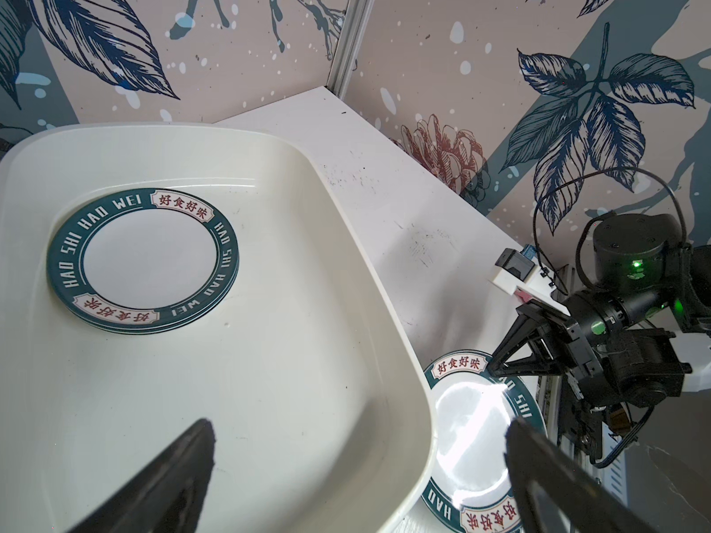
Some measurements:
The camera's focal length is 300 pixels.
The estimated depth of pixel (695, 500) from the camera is 47.9 centimeters.
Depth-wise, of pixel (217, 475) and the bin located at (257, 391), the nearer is pixel (217, 475).
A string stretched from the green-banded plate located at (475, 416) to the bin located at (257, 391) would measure 26.3 centimeters.
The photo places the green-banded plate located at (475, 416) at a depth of 37.3 centimeters.
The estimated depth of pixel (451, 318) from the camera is 50.1 centimeters.
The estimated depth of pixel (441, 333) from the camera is 47.7 centimeters.
